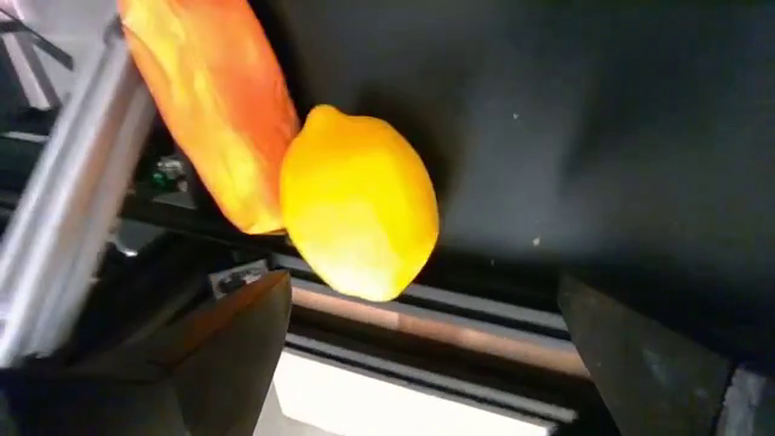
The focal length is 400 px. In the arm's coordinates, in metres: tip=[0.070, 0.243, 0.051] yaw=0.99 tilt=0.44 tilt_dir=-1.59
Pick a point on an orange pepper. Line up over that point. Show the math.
Orange pepper: at (213, 115)
Spot straight below the gripper: (474, 195)
Error right in the image ≈ -0.082 m
Error up in the image ≈ 0.032 m
Image right, in the arm's axes = (cos(yaw), sin(yaw)) = (cos(0.99), sin(0.99)) = (0.549, 0.836)
Image up, in the arm's axes = (-sin(yaw), cos(yaw)) = (-0.836, 0.549)
Move = error right × image right + error up × image up = -0.082 × (0.549, 0.836) + 0.032 × (-0.836, 0.549) = (-0.072, -0.051) m
New position = tip + move = (0.070, 0.243) + (-0.072, -0.051) = (-0.002, 0.192) m
Length of the move = √((-0.072)² + (-0.051)²) = 0.088 m
Lined up to begin with (within 0.02 m)? 0.088 ≥ 0.02, so no
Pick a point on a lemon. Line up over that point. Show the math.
Lemon: at (361, 217)
Spot straight below the gripper: (474, 195)
Error right in the image ≈ -0.028 m
Error up in the image ≈ 0.007 m (measured in the arm's xy plane; from this camera angle, the point appears below the landing spot)
Image right, in the arm's axes = (cos(yaw), sin(yaw)) = (cos(0.99), sin(0.99)) = (0.549, 0.836)
Image up, in the arm's axes = (-sin(yaw), cos(yaw)) = (-0.836, 0.549)
Move = error right × image right + error up × image up = -0.028 × (0.549, 0.836) + 0.007 × (-0.836, 0.549) = (-0.021, -0.020) m
New position = tip + move = (0.070, 0.243) + (-0.021, -0.020) = (0.049, 0.223) m
Length of the move = √((-0.021)² + (-0.020)²) = 0.029 m
Lined up to begin with (within 0.02 m)? 0.029 ≥ 0.02, so no
